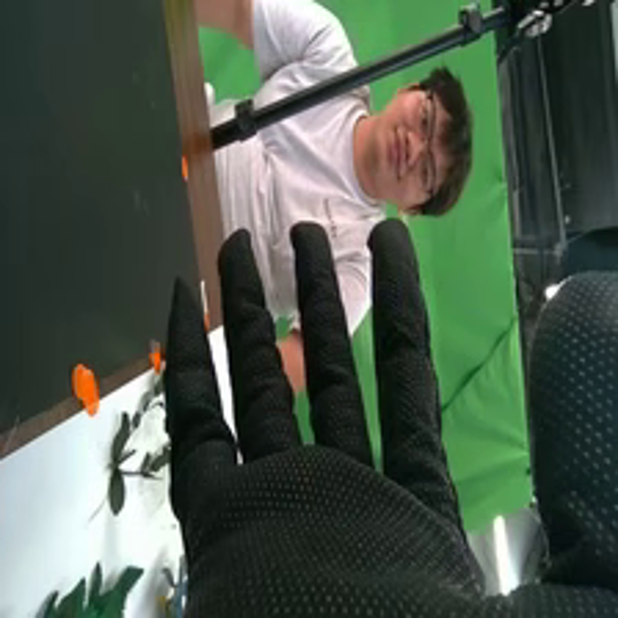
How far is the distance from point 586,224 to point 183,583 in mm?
3901

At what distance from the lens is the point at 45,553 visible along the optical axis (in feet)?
0.531

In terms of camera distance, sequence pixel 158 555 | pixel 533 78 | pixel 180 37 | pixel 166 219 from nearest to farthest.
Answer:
pixel 158 555 → pixel 166 219 → pixel 180 37 → pixel 533 78

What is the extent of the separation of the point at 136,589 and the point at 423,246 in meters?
1.621

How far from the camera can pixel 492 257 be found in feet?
5.329

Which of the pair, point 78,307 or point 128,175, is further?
point 128,175

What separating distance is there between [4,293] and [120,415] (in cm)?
8.8

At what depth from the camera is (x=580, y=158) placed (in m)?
2.948

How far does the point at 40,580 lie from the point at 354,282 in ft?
2.138

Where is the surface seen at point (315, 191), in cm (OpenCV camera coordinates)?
(0.9, -15.2, 73.3)

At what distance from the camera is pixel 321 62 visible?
0.659m

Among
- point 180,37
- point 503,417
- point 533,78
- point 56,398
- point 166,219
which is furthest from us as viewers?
point 533,78

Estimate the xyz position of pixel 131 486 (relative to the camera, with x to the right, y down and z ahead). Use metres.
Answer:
(-0.135, 0.076, 0.231)

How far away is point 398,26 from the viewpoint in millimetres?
1465

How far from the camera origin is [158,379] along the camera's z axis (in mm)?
285

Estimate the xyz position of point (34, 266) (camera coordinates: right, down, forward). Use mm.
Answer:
(-158, -13, 176)

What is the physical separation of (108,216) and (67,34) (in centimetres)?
7.6

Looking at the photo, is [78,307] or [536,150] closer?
[78,307]

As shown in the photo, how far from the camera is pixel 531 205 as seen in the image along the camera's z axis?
3.365m

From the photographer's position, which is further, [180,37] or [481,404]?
[481,404]

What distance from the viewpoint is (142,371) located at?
0.864ft

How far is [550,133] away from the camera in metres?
3.153

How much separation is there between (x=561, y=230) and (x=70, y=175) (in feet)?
13.047
